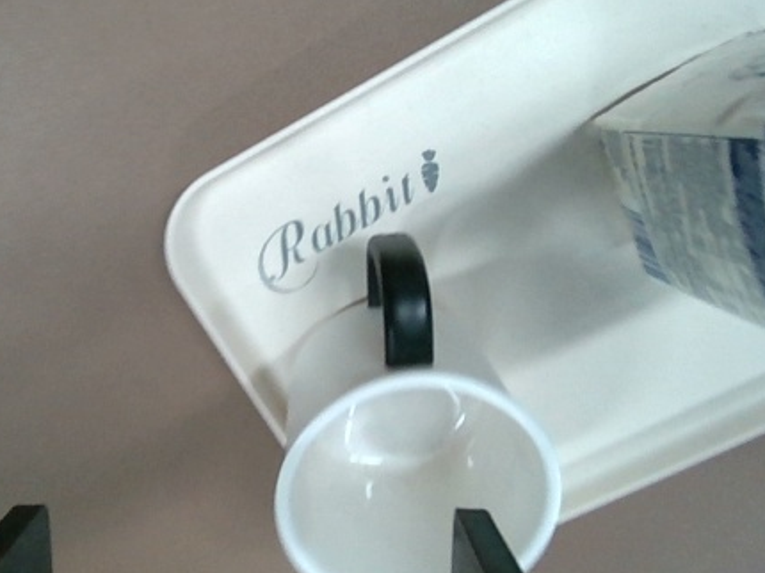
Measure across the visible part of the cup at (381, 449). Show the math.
True span ≈ 8.6 cm
Edge pixels: (276, 521), (494, 374)
Apparent span = √((494 - 276)² + (521 - 374)²) = 263 px
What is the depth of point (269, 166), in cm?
27.7
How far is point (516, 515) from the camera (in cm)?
24.1
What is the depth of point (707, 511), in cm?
33.1
